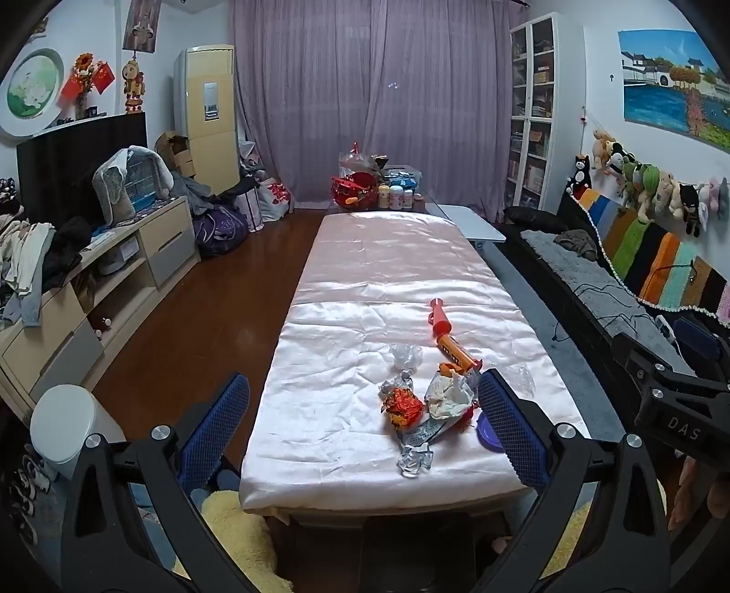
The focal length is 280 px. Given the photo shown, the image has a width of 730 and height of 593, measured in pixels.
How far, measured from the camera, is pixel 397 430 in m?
0.349

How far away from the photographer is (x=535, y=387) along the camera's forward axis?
1.357ft

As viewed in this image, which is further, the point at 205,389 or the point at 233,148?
the point at 233,148

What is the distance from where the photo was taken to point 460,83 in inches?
73.58

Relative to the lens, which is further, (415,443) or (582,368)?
(582,368)

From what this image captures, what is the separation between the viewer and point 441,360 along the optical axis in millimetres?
485

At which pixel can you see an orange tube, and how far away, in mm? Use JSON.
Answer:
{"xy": [456, 352], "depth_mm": 468}

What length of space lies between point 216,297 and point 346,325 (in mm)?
1105

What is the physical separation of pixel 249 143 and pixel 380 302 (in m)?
2.334

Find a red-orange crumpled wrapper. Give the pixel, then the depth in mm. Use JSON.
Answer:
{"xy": [402, 405], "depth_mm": 350}

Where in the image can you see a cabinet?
[114, 273]

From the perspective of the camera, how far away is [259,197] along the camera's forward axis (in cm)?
218.6

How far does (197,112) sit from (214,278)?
4.409 feet

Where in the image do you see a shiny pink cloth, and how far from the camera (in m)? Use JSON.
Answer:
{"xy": [365, 283], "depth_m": 0.692}

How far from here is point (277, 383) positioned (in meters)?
0.433

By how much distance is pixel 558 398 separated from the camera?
0.386m

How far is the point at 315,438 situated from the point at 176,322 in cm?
120.6

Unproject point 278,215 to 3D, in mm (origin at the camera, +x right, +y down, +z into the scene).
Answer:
(-778, -697, 2349)

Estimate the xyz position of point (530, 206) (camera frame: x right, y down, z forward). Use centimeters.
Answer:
(135.7, -71.8, 195.5)

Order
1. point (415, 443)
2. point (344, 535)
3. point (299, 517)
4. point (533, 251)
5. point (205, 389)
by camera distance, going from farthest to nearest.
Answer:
1. point (533, 251)
2. point (205, 389)
3. point (344, 535)
4. point (299, 517)
5. point (415, 443)

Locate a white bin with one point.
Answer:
[68,424]

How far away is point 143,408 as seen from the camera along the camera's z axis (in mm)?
751
